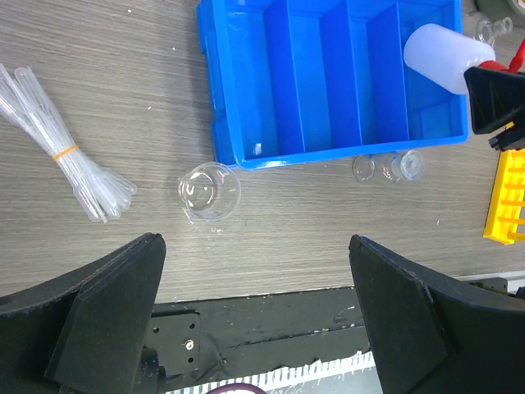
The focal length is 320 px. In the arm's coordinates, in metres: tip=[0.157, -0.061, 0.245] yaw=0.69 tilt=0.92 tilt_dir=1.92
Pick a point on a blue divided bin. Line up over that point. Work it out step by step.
Blue divided bin: at (312, 84)
Where the gripper would land: (173, 209)
Error right in the image ≈ 0.181 m
Error up in the image ≈ 0.163 m
Image right, in the arm's axes = (cos(yaw), sin(yaw)) = (cos(0.69), sin(0.69)) = (0.771, 0.637)
Image up, in the arm's axes = (-sin(yaw), cos(yaw)) = (-0.637, 0.771)
Move = error right · image right + error up · image up = 0.181 · (0.771, 0.637) + 0.163 · (-0.637, 0.771) = (0.036, 0.241) m
Goal = tip + move = (0.157, -0.061) + (0.036, 0.241) = (0.193, 0.180) m
Length of the move = √(0.036² + 0.241²) = 0.244 m
Already lined up (within 0.02 m)? 0.244 ≥ 0.02, so no
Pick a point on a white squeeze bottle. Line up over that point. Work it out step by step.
White squeeze bottle: at (438, 52)
Where the gripper would land: (173, 209)
Error right in the image ≈ 0.299 m
Error up in the image ≈ 0.188 m
Image right, in the arm's axes = (cos(yaw), sin(yaw)) = (cos(0.69), sin(0.69)) = (0.771, 0.637)
Image up, in the arm's axes = (-sin(yaw), cos(yaw)) = (-0.637, 0.771)
Move = error right · image right + error up · image up = 0.299 · (0.771, 0.637) + 0.188 · (-0.637, 0.771) = (0.111, 0.335) m
Goal = tip + move = (0.157, -0.061) + (0.111, 0.335) = (0.268, 0.274) m
Length of the move = √(0.111² + 0.335²) = 0.353 m
Already lined up (within 0.02 m)? 0.353 ≥ 0.02, so no
